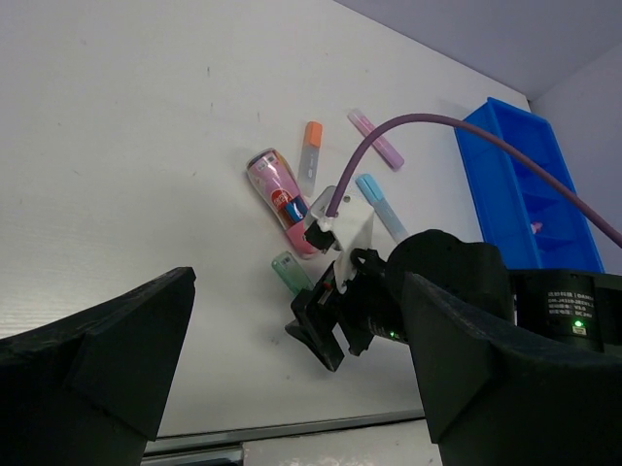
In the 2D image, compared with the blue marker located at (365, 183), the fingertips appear lower.
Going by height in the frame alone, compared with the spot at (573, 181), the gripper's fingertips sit lower.
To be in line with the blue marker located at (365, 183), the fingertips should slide 8cm right.
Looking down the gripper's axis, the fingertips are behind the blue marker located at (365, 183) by 33cm.
